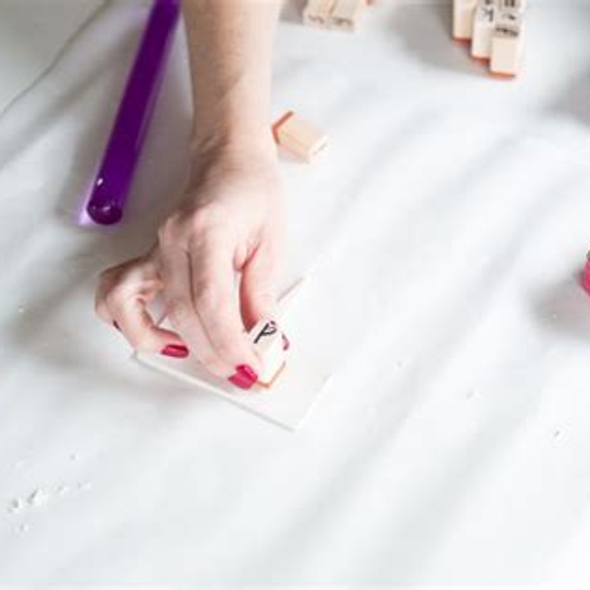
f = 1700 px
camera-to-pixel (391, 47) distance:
52 inches.
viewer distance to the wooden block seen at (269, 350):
43 inches.
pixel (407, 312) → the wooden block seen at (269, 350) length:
4 inches.
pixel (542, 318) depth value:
45 inches.
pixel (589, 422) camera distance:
43 inches.
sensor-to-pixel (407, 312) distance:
45 inches.
